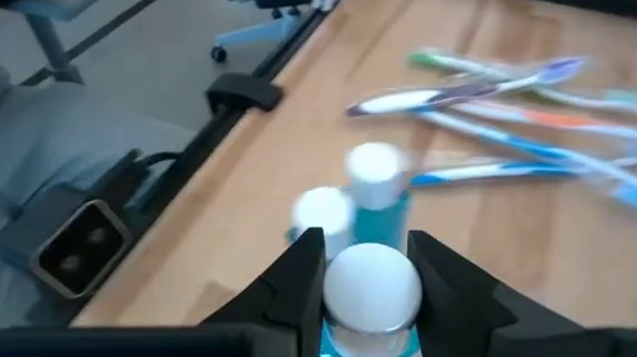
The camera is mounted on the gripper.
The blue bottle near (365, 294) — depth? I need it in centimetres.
8.6 cm
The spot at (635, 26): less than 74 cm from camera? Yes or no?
yes
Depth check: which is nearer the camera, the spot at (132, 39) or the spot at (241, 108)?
the spot at (241, 108)
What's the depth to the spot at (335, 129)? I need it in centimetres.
30.6 cm
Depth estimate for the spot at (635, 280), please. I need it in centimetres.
22.5 cm
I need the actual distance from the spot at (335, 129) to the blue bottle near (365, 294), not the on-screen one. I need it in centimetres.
22.8 cm
